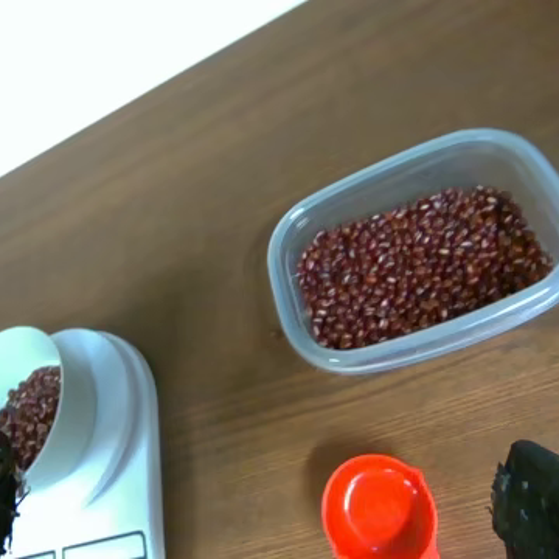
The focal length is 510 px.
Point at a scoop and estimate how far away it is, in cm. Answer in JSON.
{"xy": [379, 506], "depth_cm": 27.9}
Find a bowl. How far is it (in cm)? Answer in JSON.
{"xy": [482, 156], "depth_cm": 28.9}
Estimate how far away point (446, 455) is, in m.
0.287
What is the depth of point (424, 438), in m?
0.295
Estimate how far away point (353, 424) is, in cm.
31.6
